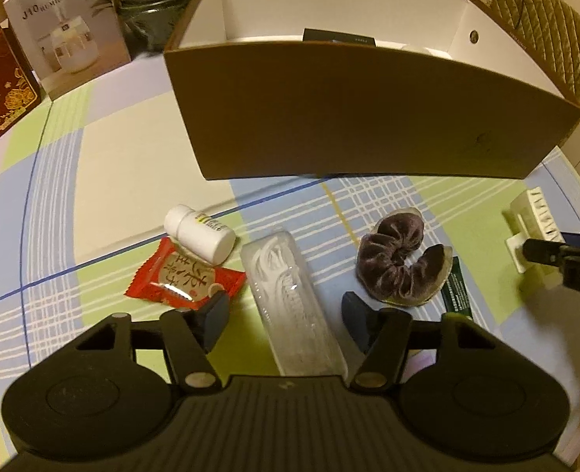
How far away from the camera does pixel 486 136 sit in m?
0.184

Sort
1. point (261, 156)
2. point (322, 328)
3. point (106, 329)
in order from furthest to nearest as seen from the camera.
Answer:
point (261, 156) > point (322, 328) > point (106, 329)

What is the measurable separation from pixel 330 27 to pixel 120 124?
0.289m

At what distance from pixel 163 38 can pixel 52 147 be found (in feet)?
0.632

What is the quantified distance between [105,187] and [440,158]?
0.948 ft

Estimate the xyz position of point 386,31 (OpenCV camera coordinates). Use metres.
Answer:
(0.136, -0.282, 0.315)

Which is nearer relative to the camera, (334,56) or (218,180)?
(334,56)

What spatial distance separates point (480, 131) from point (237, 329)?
0.750 feet

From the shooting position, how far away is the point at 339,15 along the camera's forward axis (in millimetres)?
296

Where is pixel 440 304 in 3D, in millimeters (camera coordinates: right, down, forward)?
(109, 50, 188)

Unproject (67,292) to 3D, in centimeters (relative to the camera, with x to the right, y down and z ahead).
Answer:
(-17.5, 4.6, 17.8)

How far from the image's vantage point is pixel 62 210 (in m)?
0.207

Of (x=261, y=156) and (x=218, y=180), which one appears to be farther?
(x=218, y=180)

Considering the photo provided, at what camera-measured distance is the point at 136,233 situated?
7.99 inches

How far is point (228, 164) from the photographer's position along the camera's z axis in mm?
208

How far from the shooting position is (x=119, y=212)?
0.210 meters

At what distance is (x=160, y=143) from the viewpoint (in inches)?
9.48

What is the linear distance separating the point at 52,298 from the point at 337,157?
255 mm

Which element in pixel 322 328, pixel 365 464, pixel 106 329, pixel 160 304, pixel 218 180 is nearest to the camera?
pixel 365 464

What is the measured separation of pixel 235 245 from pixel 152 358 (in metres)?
0.099

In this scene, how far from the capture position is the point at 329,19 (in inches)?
11.89

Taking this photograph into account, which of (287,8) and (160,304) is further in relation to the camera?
(287,8)

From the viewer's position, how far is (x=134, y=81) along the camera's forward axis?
0.926 ft
